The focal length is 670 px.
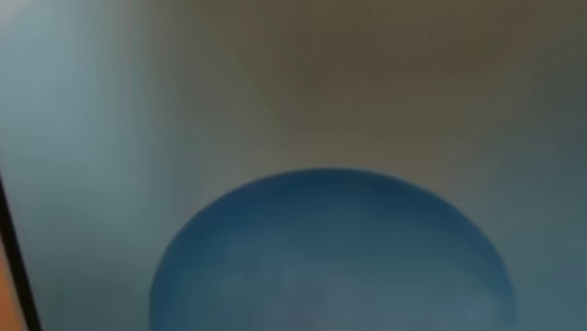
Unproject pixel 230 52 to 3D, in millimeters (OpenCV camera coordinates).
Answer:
(-6, -11, 65)

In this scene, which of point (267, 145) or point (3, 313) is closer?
point (267, 145)

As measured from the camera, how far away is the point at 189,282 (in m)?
0.074

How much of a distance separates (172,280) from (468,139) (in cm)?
3.5

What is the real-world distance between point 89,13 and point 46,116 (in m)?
0.011

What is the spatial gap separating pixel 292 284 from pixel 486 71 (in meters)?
0.031

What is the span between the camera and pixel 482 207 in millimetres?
70

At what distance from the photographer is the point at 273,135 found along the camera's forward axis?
68 millimetres

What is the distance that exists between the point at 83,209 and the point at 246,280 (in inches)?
0.74

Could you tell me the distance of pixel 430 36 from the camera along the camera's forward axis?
63 millimetres

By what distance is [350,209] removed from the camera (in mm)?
71

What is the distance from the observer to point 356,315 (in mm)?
75

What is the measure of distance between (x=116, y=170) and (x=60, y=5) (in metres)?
0.017

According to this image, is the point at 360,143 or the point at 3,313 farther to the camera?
the point at 3,313

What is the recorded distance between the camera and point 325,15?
0.064 m

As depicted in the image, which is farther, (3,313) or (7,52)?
(3,313)

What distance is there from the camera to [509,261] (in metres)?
0.071

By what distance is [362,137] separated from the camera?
0.222ft

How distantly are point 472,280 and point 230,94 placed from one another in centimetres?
3.3

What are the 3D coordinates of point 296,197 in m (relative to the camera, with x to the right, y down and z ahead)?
(0.000, 0.003, 0.071)

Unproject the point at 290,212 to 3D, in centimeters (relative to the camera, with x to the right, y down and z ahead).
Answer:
(0.0, 0.5, 7.1)
